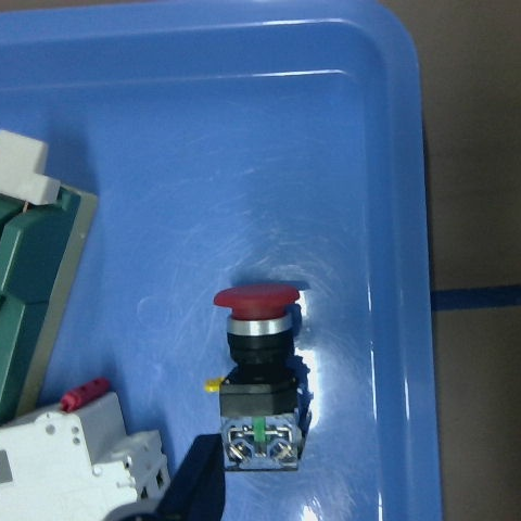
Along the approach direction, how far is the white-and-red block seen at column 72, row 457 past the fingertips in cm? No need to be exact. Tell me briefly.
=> The white-and-red block seen at column 72, row 457: 4 cm.
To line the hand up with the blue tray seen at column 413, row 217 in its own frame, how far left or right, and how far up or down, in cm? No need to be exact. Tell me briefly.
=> You'd move 2 cm to the right and 7 cm up.
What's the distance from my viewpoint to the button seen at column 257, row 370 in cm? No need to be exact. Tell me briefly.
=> The depth is 21 cm.
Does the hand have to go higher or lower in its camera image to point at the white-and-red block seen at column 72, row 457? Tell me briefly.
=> The answer is down.
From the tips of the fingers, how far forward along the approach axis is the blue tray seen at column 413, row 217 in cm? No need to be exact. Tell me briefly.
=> 5 cm along the approach axis.
